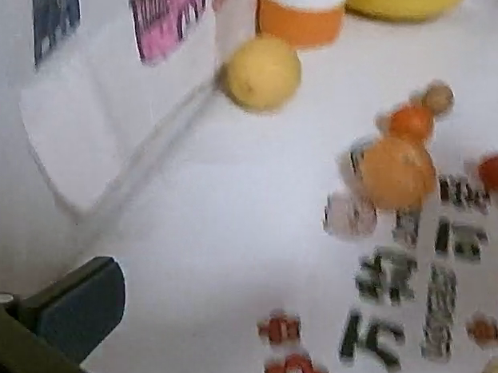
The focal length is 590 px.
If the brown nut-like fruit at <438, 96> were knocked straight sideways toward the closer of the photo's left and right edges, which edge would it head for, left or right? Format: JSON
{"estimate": "right"}
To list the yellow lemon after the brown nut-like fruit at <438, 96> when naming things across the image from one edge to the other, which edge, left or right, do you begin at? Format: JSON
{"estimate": "right"}
